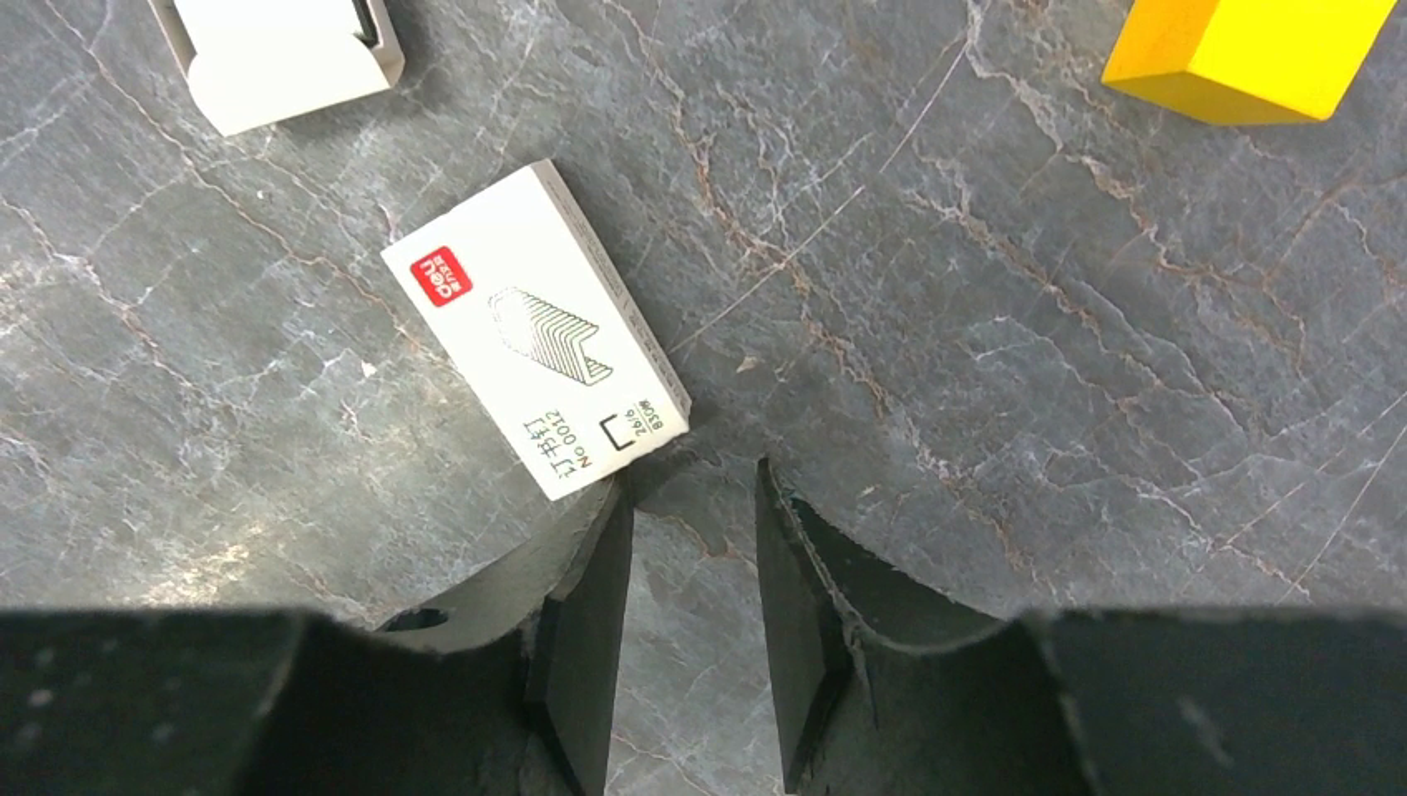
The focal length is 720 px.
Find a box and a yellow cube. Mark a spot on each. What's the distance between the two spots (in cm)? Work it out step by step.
Box: pixel (505, 272), depth ≈ 12.0 cm
Yellow cube: pixel (1243, 62), depth ≈ 10.6 cm
Gap in the image plane ≈ 11.7 cm
Depth gap = 12.0 - 10.6 = 1.4 cm
Distance = sqrt(gap in the image plane^2 + depth gap^2) = sqrt(11.7^2 + 1.4^2) = 11.8 cm
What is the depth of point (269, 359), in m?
0.14
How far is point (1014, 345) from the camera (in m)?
0.15
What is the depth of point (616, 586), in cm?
12.2
